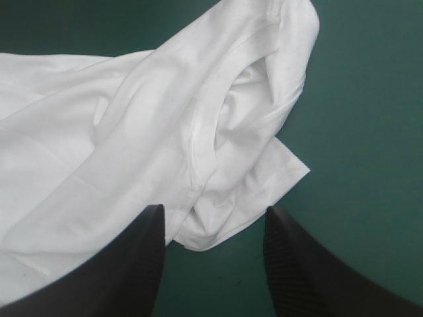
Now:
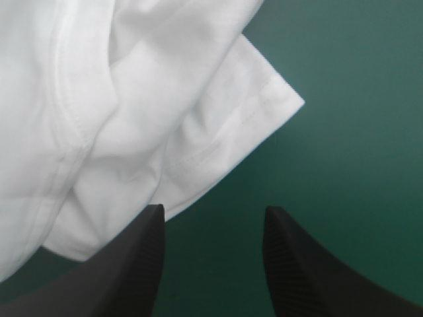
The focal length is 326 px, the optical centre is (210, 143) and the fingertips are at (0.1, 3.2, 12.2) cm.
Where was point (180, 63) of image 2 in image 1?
[245, 149]
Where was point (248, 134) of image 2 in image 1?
[280, 186]
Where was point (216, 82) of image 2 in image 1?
[263, 159]
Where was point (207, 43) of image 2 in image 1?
[259, 139]
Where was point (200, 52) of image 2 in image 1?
[255, 145]
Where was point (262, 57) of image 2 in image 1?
[286, 148]
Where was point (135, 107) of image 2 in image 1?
[224, 169]
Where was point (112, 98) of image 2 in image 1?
[215, 163]
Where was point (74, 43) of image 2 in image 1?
[198, 142]
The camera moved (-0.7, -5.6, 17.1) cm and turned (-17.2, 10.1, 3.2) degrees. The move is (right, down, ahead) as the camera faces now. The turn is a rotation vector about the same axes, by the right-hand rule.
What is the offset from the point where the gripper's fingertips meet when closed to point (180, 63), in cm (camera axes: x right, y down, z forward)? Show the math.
Same point in image 1: (245, 149)
Lens distortion: small
Without the rotation = (245, 149) rotated by (17.2, -10.1, -3.2) degrees = (185, 48)
Parallax in y = 48 − 63 = -15 px
Pixels from centre = 48 − 143 = -95 px
Depth = (focal length × move down − pixels from centre × move ahead) ÷ parallax = (326 × (-5.6) − (-95) × 17.1) ÷ (-15) = (-1825.6 − (-1624.5)) ÷ (-15) = -201.1 ÷ (-15) = 13.4 cm
Right of the camera = (x − centre x) × depth ÷ focal length = (180 − 210) × 13.4 ÷ 326 = -1.2 cm
Down from the camera = (y − centre y) × depth ÷ focal length = (63 − 143) × 13.4 ÷ 326 = -3.3 cm
Offset = (right, down, depth) − fingertips = (-1.2, -3.3, 13.4) − (0.1, 3.2, 12.2) = (-1.3, -6.5, 1.2) cm
If I closed now, would that point be between the fingertips? no
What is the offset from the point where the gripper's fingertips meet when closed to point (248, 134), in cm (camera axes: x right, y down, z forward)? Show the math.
Same point in image 1: (280, 186)
Lens distortion: small
Without the rotation = (280, 186) rotated by (17.2, -10.1, -3.2) degrees = (221, 85)
Parallax in y = 85 − 134 = -49 px
Pixels from centre = 85 − 143 = -58 px
Depth = (focal length × move down − pixels from centre × move ahead) ÷ parallax = (326 × (-5.6) − (-58) × 17.1) ÷ (-49) = (-1825.6 − (-991.8)) ÷ (-49) = -833.8 ÷ (-49) = 17.0 cm
Right of the camera = (x − centre x) × depth ÷ focal length = (248 − 210) × 17.0 ÷ 326 = 2.0 cm
Down from the camera = (y − centre y) × depth ÷ focal length = (134 − 143) × 17.0 ÷ 326 = -0.5 cm
Offset = (right, down, depth) − fingertips = (2.0, -0.5, 17.0) − (0.1, 3.2, 12.2) = (1.9, -3.7, 4.8) cm
If I closed now, would that point be between the fingertips? no
